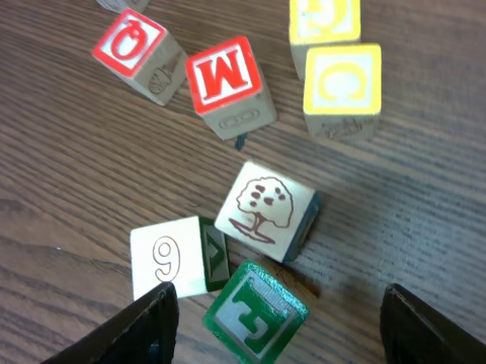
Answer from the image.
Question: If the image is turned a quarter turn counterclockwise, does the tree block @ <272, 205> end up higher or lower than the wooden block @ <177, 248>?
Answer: higher

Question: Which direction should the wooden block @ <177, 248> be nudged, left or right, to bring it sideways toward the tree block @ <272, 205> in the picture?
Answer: right

